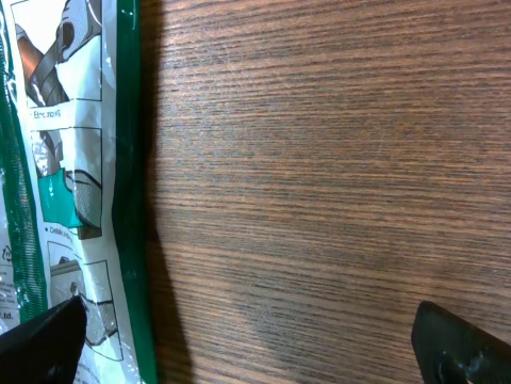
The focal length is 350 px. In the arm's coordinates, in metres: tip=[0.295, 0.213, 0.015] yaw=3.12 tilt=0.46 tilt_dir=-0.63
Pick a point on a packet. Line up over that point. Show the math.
Packet: at (26, 86)
Going straight down, the gripper lands at: (278, 279)
Offset right in the picture ≈ -0.102 m
Offset up in the picture ≈ 0.067 m
Picture right, in the arm's axes = (cos(yaw), sin(yaw)) = (cos(3.12), sin(3.12)) = (-1.000, 0.022)
Picture up, in the arm's axes = (-sin(yaw), cos(yaw)) = (-0.022, -1.000)
Move = offset right × picture right + offset up × picture up = -0.102 × (-1.000, 0.022) + 0.067 × (-0.022, -1.000) = (0.101, -0.069) m
Goal = tip + move = (0.295, 0.213) + (0.101, -0.069) = (0.396, 0.144) m
Length of the move = √(0.101² + (-0.069)²) = 0.122 m
Lined up to begin with (within 0.02 m)? 0.122 ≥ 0.02, so no
